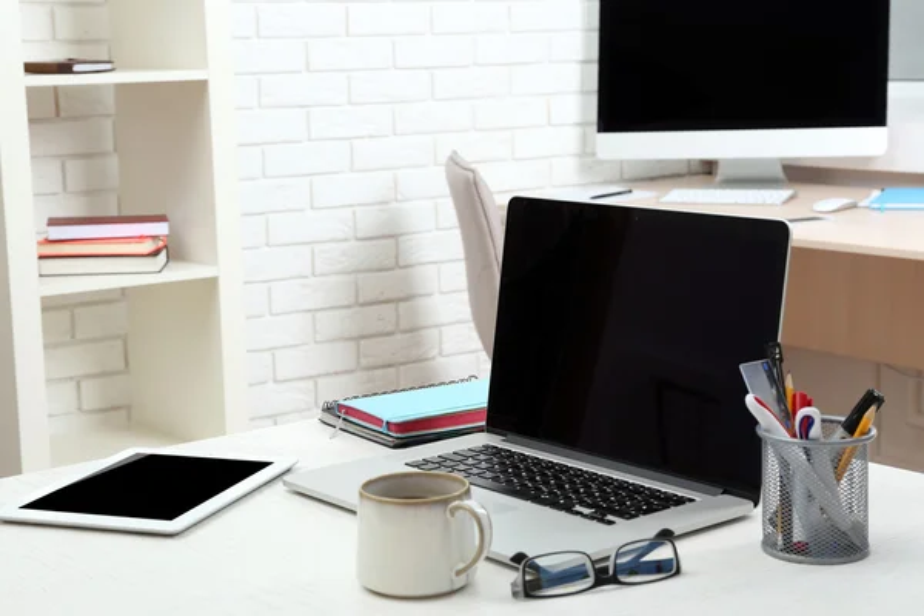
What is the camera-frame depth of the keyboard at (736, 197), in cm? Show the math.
Edges: (664, 195), (792, 197)
Actual span parallel to the image plane ≈ 21.3 cm
Span in the image = √((792 − 664)² + (197 − 195)²) = 128 px
Focal length ≈ 2570 px
Distance = focal length × actual span ÷ span in the image = 2570 × 21.3 ÷ 128 = 427.7 cm
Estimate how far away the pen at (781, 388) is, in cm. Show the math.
Edges: (772, 342), (792, 434)
Actual span parallel to the image plane ≈ 7.7 cm
Span in the image = √((792 − 772)² + (434 − 342)²) = 94 px
Distance = focal length × actual span ÷ span in the image = 2570 × 7.7 ÷ 94 = 210.5 cm
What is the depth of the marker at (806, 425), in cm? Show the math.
Edges: (808, 406), (808, 439)
Actual span parallel to the image plane ≈ 2.7 cm
Span in the image = 439 − 406 = 33 px
Distance = focal length × actual span ÷ span in the image = 2570 × 2.7 ÷ 33 = 210.3 cm
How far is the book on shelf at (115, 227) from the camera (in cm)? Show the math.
Edges: (46, 228), (169, 225)
Actual span parallel to the image plane ≈ 16.2 cm
Span in the image = √((169 − 46)² + (228 − 225)²) = 123 px
Distance = focal length × actual span ÷ span in the image = 2570 × 16.2 ÷ 123 = 338.5 cm
